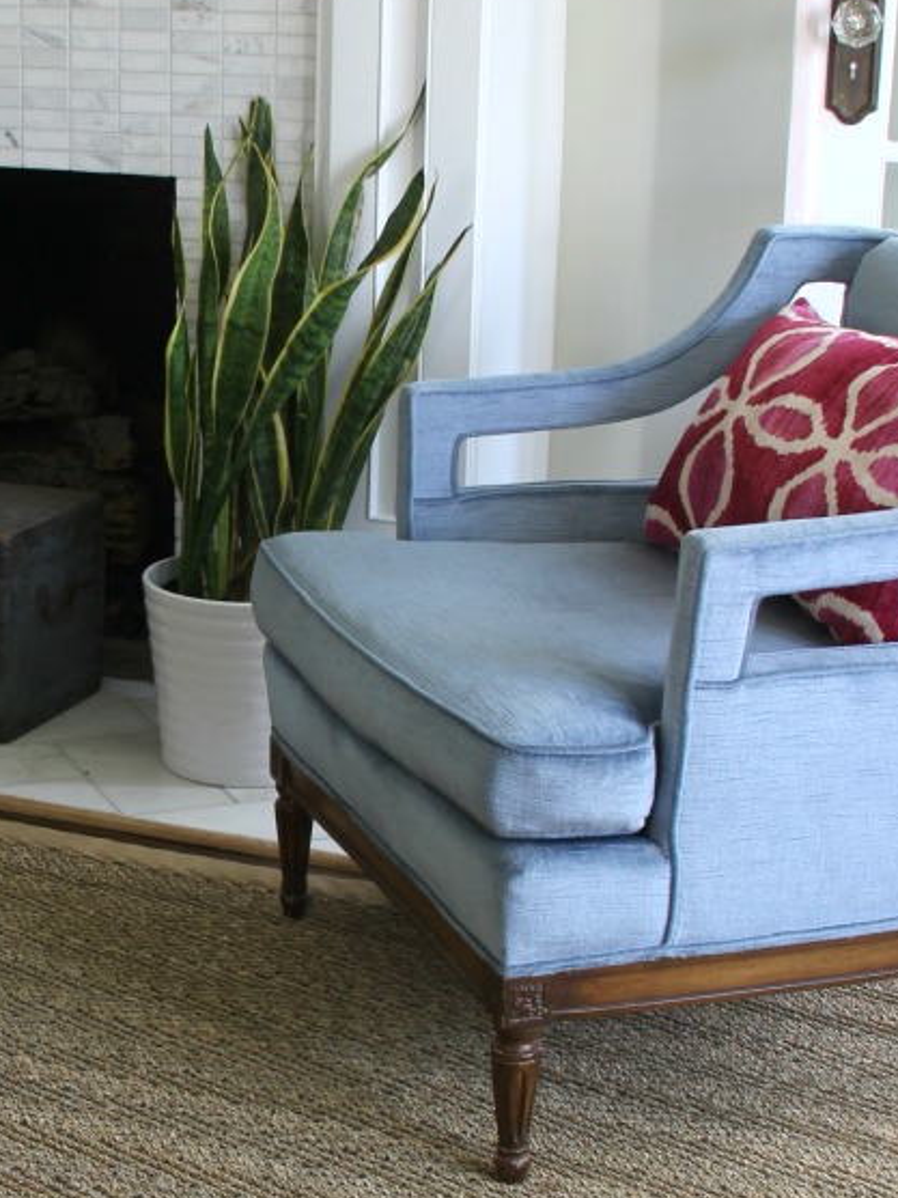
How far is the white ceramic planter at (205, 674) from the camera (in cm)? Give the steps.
Opposite edges: (173, 560), (198, 782)
Actual size ≈ 29.6 cm
Size in the image = √((198 - 173)² + (782 - 560)²) = 223 px
Focal length ≈ 2640 px
Depth = focal length · actual size / size in the image = 2640 · 29.6 / 223 = 350.4 cm
